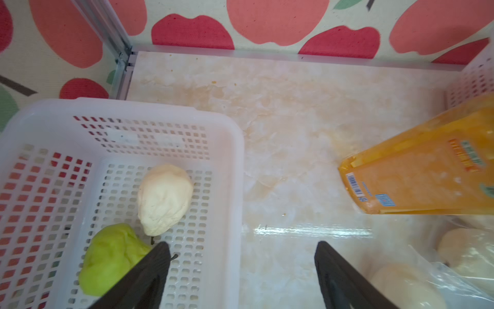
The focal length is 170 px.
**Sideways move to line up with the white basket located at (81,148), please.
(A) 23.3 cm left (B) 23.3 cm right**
A

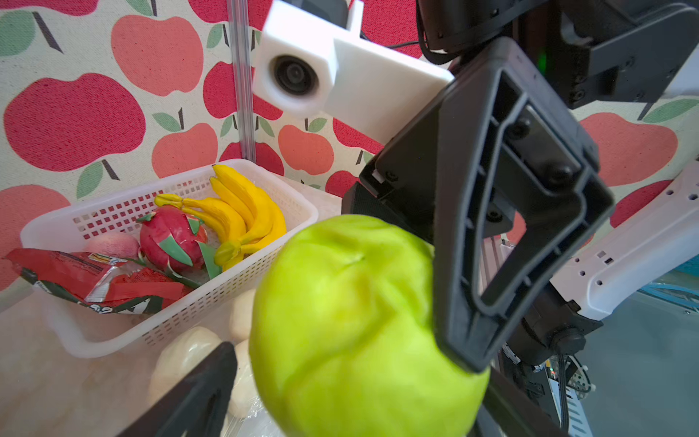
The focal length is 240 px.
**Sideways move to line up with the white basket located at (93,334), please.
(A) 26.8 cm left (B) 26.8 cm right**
A

